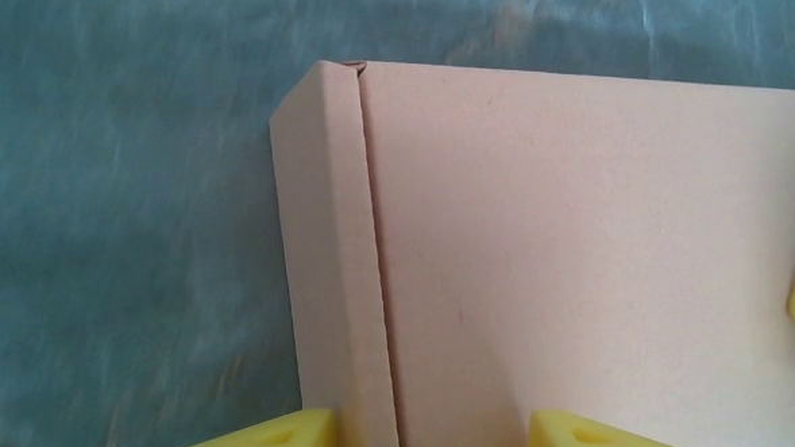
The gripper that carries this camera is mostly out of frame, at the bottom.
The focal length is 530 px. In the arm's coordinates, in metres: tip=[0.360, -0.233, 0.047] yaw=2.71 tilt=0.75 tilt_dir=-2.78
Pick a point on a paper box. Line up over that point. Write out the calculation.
Paper box: pixel (514, 243)
Going straight down, the gripper lands at: (432, 434)
Offset right in the image ≈ 0.013 m
Offset up in the image ≈ 0.034 m
Image right, in the arm's axes = (cos(yaw), sin(yaw)) = (cos(2.71), sin(2.71)) = (-0.908, 0.418)
Image up, in the arm's axes = (-sin(yaw), cos(yaw)) = (-0.418, -0.908)
Move = offset right × image right + offset up × image up = 0.013 × (-0.908, 0.418) + 0.034 × (-0.418, -0.908) = (-0.026, -0.025) m
New position = tip + move = (0.360, -0.233) + (-0.026, -0.025) = (0.334, -0.258) m
Length of the move = √((-0.026)² + (-0.025)²) = 0.036 m
Lined up before the move (within 0.02 m)? 0.036 ≥ 0.02, so no
